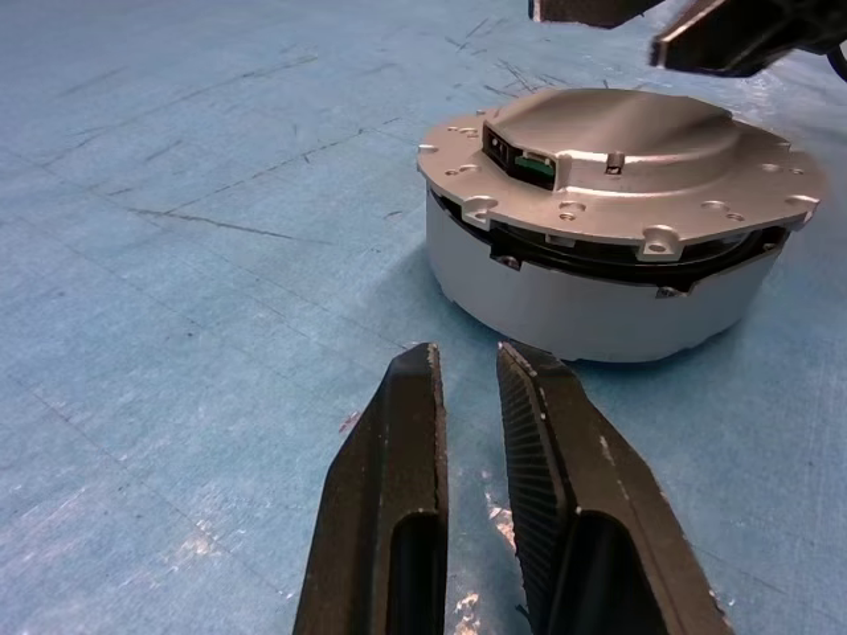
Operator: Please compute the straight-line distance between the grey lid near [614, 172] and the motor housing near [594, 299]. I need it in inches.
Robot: 1.1 in.
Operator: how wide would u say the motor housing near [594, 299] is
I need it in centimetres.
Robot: 8.6 cm.
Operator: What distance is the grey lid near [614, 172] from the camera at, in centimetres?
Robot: 11.4 cm.
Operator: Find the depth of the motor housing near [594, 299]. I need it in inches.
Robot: 4.5 in.
